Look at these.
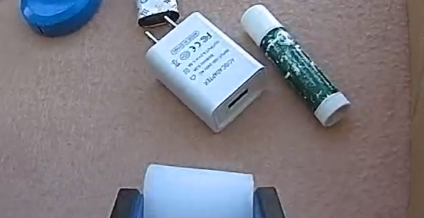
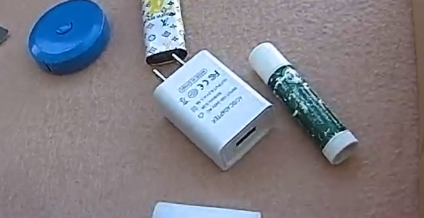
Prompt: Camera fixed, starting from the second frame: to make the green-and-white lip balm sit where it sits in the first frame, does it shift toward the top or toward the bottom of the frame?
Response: Toward the top

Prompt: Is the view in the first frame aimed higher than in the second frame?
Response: No

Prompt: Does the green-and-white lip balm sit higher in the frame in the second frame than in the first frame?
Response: No

